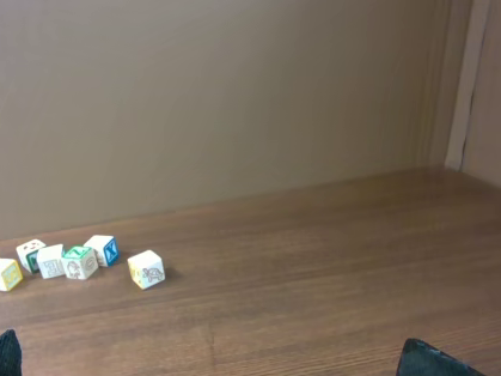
1. Edge to edge, how wide is the baseball cube at (146, 265)?
3.8 cm
2. What is the distance between the camera and the baseball cube at (146, 265)?
43.9 cm
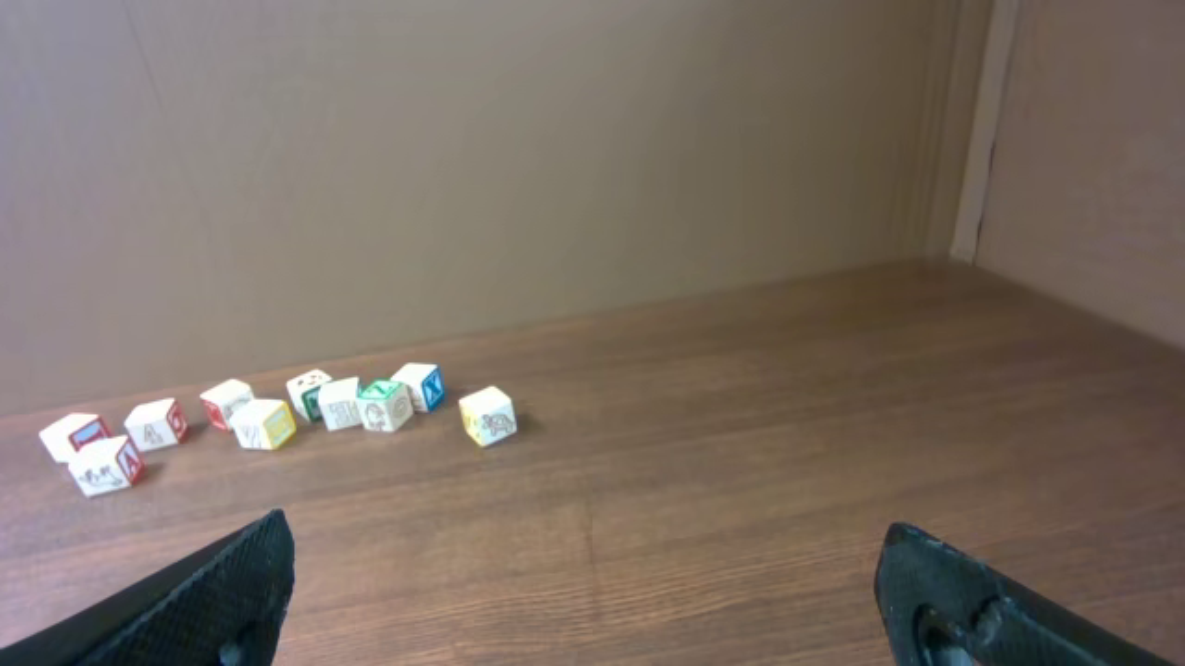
3. What is the distance between the camera and the baseball cube at (487, 407)?
44.1 cm
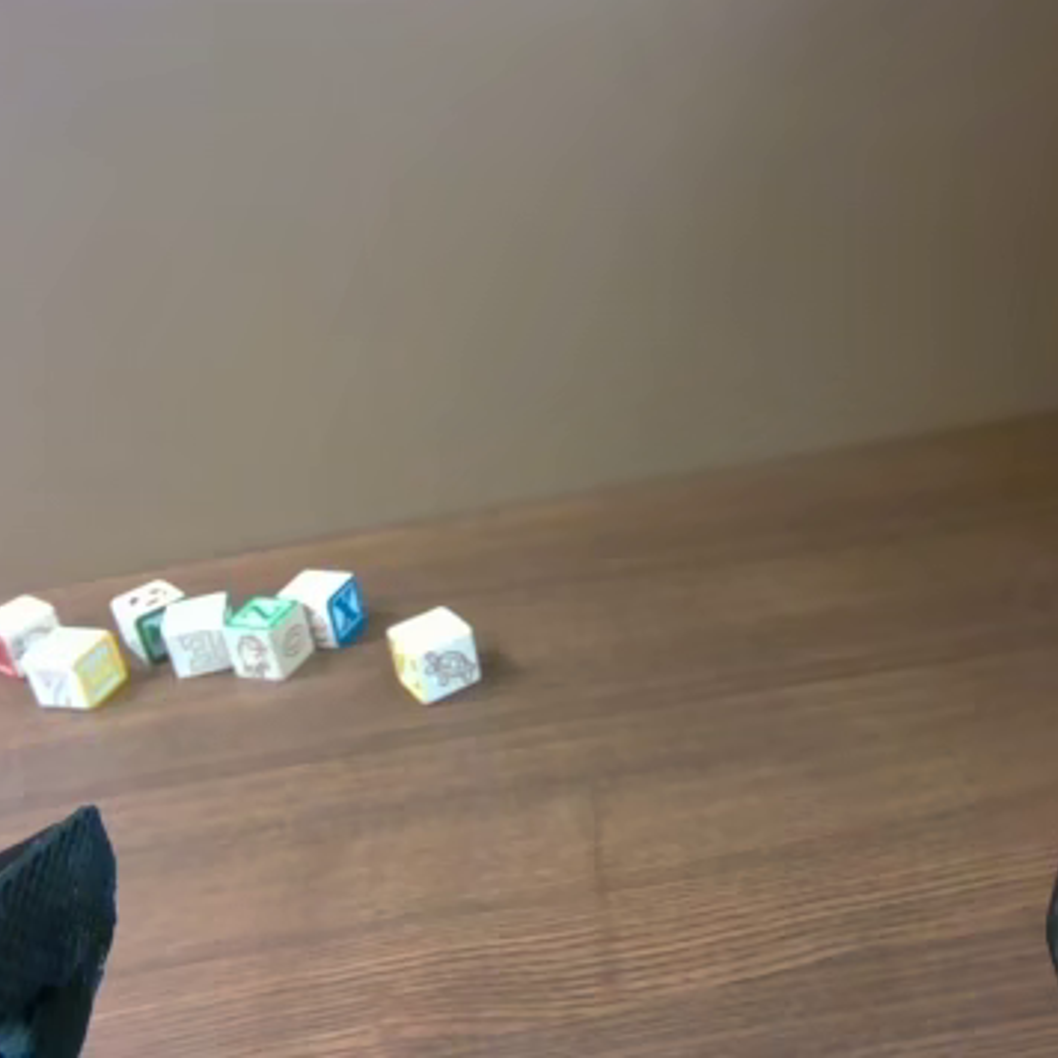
4. What is the distance between the camera and the baseball cube at (432, 640)?
44.2 cm
